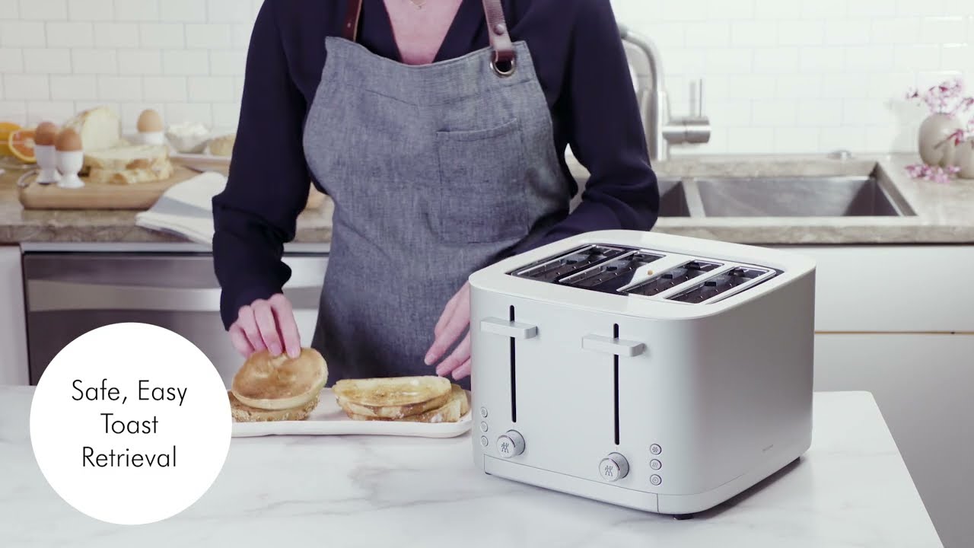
- Do you know how wide the white toaster at (x=642, y=368) is?
- 0.30 m
- What's the z-distance of the bagel at (x=280, y=380) from the camera?
- 2.14 m
- Measure the bagel at (x=280, y=380) for me, longest side.
- 0.12 m
- Looking at this photo, is the white serving tray at (x=348, y=427) or the loaf of bread at (x=132, y=174) farther from where the picture was taken?
- the loaf of bread
